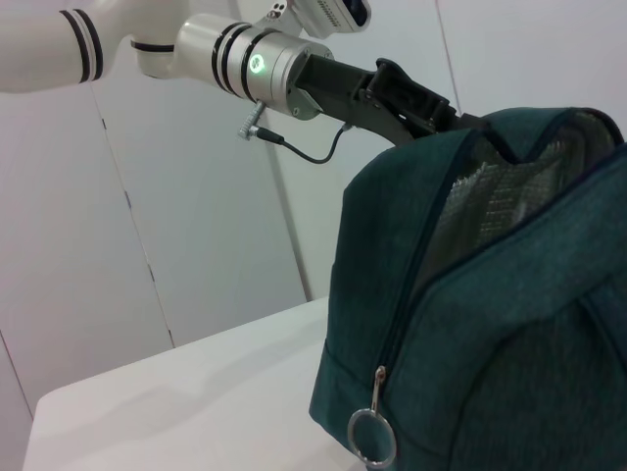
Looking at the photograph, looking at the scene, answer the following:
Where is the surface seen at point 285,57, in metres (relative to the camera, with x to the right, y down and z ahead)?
(-0.027, -0.140, 0.463)

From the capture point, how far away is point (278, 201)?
4.707 feet

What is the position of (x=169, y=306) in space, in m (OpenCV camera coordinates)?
(-0.357, 0.163, 1.410)

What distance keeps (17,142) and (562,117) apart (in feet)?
3.856

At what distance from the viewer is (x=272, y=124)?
133.9cm

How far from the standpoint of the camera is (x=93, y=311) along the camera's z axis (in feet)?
4.452

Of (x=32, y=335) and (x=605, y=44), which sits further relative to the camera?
(x=32, y=335)

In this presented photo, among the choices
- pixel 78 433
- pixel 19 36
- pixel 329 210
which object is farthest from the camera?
pixel 329 210

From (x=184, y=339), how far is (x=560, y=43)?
112.3cm

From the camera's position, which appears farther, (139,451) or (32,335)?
(32,335)

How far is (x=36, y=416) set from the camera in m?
0.651

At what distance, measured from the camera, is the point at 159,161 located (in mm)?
1323

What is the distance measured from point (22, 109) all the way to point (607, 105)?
3.615ft

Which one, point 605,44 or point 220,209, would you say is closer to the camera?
point 605,44

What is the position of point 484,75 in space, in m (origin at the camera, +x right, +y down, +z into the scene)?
(0.181, -0.179, 0.659)

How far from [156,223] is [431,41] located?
83.6 centimetres

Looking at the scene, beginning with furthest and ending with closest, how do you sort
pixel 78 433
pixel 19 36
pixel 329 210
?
1. pixel 329 210
2. pixel 78 433
3. pixel 19 36

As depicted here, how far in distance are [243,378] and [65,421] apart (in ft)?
0.621

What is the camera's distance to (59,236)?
4.246ft

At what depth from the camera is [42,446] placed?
57.6cm

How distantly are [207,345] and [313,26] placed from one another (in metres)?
0.407

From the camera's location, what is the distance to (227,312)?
1457mm

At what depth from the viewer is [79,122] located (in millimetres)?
1253
